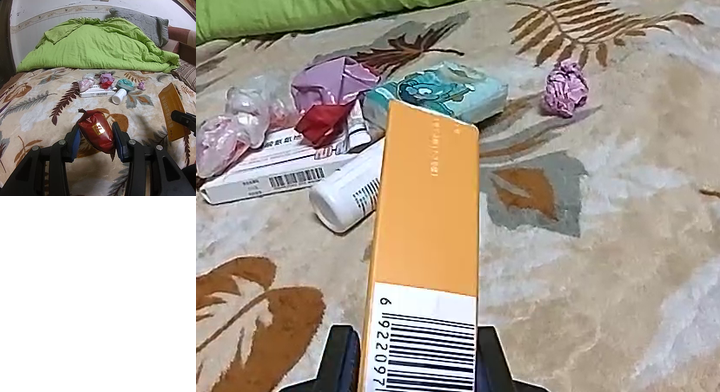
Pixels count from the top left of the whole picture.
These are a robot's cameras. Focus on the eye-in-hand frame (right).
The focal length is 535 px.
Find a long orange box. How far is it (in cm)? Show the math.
Location: (422, 290)
Endpoints: (362, 328), (476, 336)
Size in pixels = √((476 - 362)² + (336 - 328)²) = 114 px
Physical size ≈ 2.4 cm
Distance from the camera = focal length · physical size / size in pixels = 535 · 2.4 / 114 = 11.3 cm
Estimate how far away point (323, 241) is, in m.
0.286
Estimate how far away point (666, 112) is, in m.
0.280
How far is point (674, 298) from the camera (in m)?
0.193
